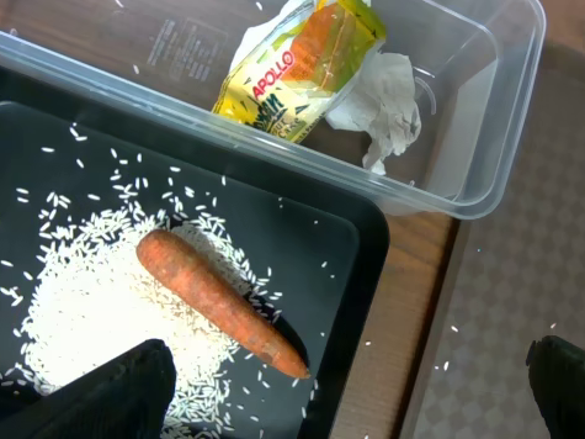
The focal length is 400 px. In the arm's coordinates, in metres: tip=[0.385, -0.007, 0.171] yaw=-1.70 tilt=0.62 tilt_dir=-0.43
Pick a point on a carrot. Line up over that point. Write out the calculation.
Carrot: pixel (171, 260)
Where the gripper would land: (292, 302)
Error right in the picture ≈ -0.071 m
Error up in the picture ≈ 0.026 m
Picture right, in the arm's axes = (cos(yaw), sin(yaw)) = (cos(-1.70), sin(-1.70)) = (-0.129, -0.992)
Picture up, in the arm's axes = (-sin(yaw), cos(yaw)) = (0.992, -0.129)
Move = error right · picture right + error up · picture up = -0.071 · (-0.129, -0.992) + 0.026 · (0.992, -0.129) = (0.035, 0.067) m
Target = tip + move = (0.385, -0.007) + (0.035, 0.067) = (0.420, 0.060) m
Distance to move = √(0.035² + 0.067²) = 0.076 m
Lined up before the move (within 0.02 m)? 0.076 ≥ 0.02, so no
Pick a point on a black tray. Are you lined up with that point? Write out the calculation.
Black tray: pixel (30, 111)
Where the gripper would land: (292, 302)
Error right in the picture ≈ -0.166 m
Error up in the picture ≈ 0.118 m
Picture right, in the arm's axes = (cos(yaw), sin(yaw)) = (cos(-1.70), sin(-1.70)) = (-0.129, -0.992)
Picture up, in the arm's axes = (-sin(yaw), cos(yaw)) = (0.992, -0.129)
Move = error right · picture right + error up · picture up = -0.166 · (-0.129, -0.992) + 0.118 · (0.992, -0.129) = (0.138, 0.149) m
Target = tip + move = (0.385, -0.007) + (0.138, 0.149) = (0.523, 0.142) m
Distance to move = √(0.138² + 0.149²) = 0.203 m
Lined up (within 0.02 m)? 0.203 ≥ 0.02, so no
